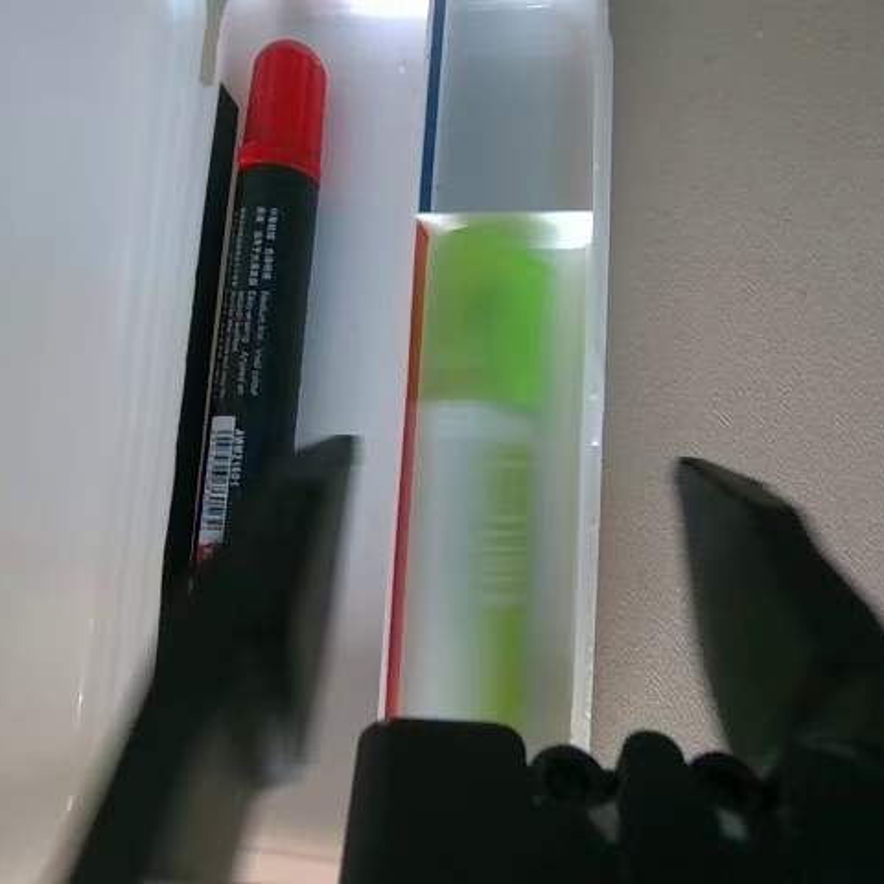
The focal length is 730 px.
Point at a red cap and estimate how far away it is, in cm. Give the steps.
Position in the image: (286, 105)
Endpoints: (248, 102), (323, 113)
Size in pixels = sqrt((323 - 248)**2 + (113 - 102)**2) = 76 px
Physical size ~ 1.6 cm
Distance = focal length * physical size / size in pixels = 730 * 1.6 / 76 = 15.4 cm
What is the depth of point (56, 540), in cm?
13.5
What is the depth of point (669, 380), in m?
0.154
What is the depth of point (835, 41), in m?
0.159
